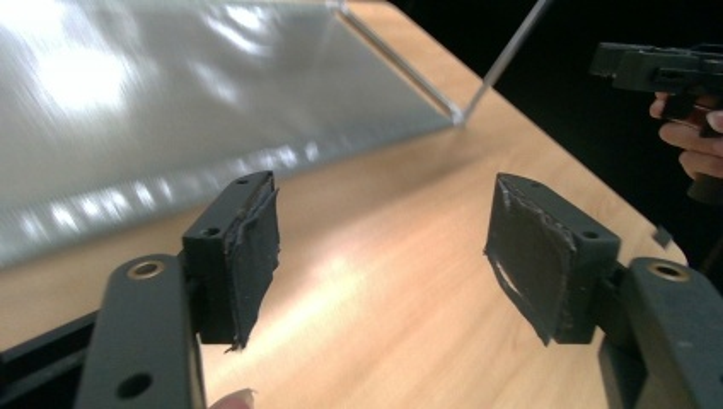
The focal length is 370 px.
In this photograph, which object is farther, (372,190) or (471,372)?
(372,190)

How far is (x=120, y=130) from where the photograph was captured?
0.837 ft

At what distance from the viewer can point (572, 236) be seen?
75 millimetres

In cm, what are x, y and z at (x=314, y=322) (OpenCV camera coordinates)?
(-2.8, 7.1, 22.3)

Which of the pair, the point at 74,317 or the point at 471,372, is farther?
the point at 471,372

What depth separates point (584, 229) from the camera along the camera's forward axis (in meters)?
0.076

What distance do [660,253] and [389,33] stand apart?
466 mm

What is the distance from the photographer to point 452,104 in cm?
47.4

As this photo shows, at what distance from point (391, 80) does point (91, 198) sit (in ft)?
1.125

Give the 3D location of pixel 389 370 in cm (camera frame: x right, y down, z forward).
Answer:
(1.7, 10.0, 22.2)

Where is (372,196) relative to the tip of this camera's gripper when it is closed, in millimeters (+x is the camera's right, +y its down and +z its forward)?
(4, -2, 206)

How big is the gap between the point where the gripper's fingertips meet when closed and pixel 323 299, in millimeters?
146

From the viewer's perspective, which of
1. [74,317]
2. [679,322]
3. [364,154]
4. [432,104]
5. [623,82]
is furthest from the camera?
[432,104]

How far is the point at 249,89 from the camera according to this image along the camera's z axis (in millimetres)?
339

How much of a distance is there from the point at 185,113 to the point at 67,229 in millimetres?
125

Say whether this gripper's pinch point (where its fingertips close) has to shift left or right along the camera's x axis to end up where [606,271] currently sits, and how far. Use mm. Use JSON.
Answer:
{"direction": "right", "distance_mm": 44}

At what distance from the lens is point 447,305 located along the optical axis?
0.270m

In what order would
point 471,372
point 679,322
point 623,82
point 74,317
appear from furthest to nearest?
1. point 623,82
2. point 471,372
3. point 74,317
4. point 679,322

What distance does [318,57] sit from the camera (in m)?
0.425

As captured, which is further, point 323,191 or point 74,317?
point 323,191

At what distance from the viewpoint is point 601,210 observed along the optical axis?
45.6 centimetres

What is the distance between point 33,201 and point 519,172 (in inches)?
17.17

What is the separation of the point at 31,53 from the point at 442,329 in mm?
356

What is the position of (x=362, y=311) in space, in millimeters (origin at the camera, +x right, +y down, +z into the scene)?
(0, 69, 241)

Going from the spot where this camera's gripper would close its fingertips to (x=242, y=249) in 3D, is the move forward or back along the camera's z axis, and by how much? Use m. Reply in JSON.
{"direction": "back", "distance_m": 0.028}

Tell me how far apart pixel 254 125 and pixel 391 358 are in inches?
8.33

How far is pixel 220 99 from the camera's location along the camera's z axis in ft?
1.034
